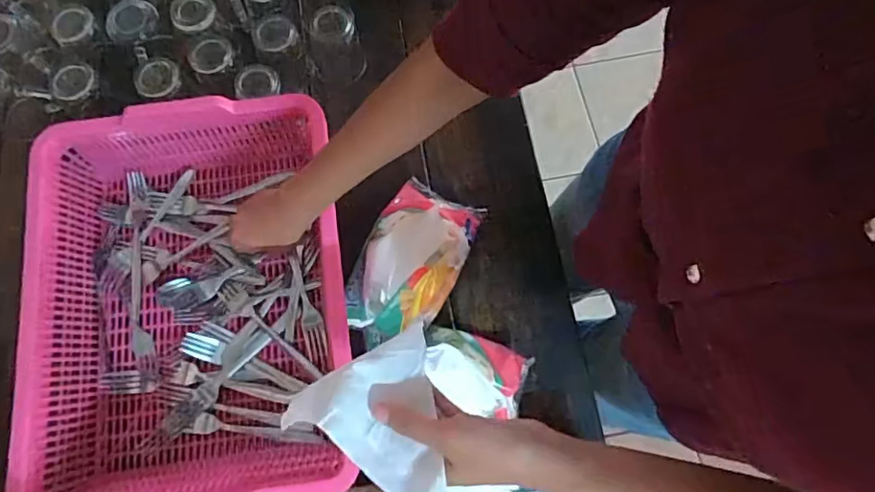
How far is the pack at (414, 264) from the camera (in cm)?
62.9
